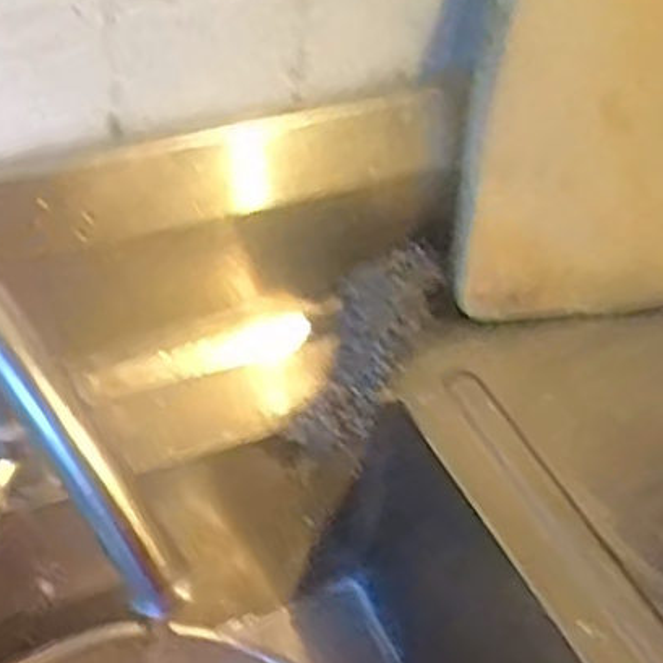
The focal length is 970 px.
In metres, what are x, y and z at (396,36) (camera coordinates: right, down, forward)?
(0.038, -0.175, 0.601)

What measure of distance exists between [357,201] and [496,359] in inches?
5.43

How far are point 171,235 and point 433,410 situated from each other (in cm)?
21.7

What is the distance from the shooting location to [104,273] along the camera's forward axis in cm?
68.0

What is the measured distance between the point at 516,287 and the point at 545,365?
0.057 m

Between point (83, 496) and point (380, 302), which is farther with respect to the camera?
point (380, 302)

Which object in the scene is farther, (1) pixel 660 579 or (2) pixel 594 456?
(2) pixel 594 456

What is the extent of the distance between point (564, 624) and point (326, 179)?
30.9 cm

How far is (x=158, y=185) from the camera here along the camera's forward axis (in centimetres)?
65.9

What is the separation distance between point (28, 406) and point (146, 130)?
34.3 centimetres

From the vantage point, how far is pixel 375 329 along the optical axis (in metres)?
0.592

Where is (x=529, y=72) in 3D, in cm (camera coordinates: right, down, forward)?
(11.6, -15.2, 59.7)

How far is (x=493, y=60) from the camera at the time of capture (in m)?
0.593

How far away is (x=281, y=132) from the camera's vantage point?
622 mm

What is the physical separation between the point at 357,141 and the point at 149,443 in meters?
0.229

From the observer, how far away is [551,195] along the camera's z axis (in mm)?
634

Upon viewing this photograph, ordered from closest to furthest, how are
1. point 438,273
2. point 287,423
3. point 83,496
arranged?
1. point 83,496
2. point 287,423
3. point 438,273

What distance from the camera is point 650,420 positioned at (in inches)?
24.39

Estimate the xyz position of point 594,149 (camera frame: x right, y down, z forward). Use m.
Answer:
(0.162, -0.111, 0.623)

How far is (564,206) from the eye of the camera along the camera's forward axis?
638mm

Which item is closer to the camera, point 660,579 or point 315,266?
point 660,579

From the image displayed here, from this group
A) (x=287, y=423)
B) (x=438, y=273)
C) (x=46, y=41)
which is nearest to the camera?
(x=46, y=41)

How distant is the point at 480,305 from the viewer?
672 millimetres
